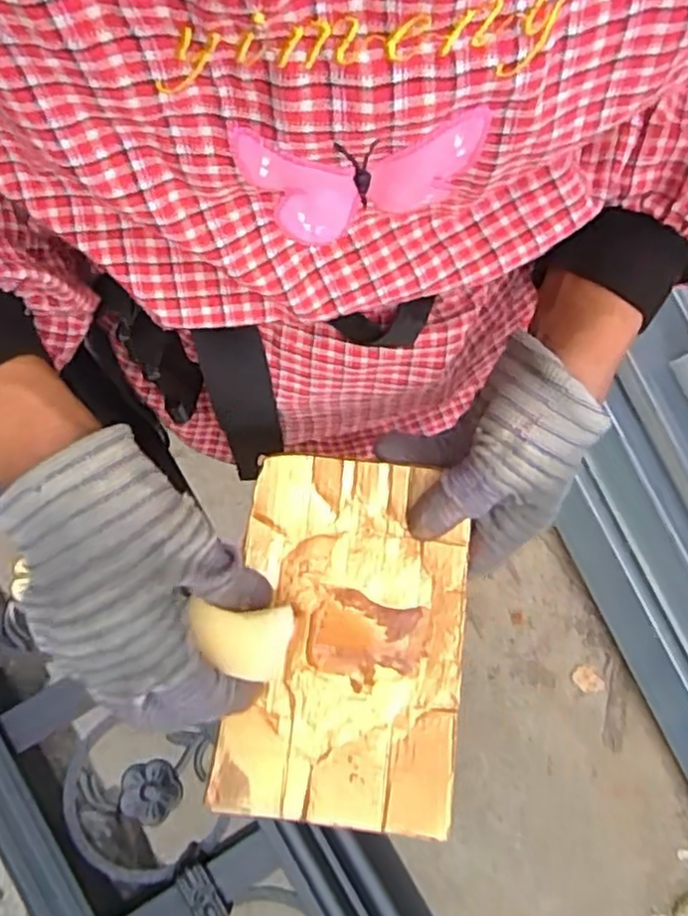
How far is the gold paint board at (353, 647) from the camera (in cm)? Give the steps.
Edges: (370, 460), (326, 826)
Actual span ≈ 17.6 cm
Span in the image = sqrt((370 - 326)^2 + (826 - 460)^2) = 369 px
Focal length ≈ 700 px
Depth = focal length * actual span / span in the image = 700 * 17.6 / 369 = 33.4 cm
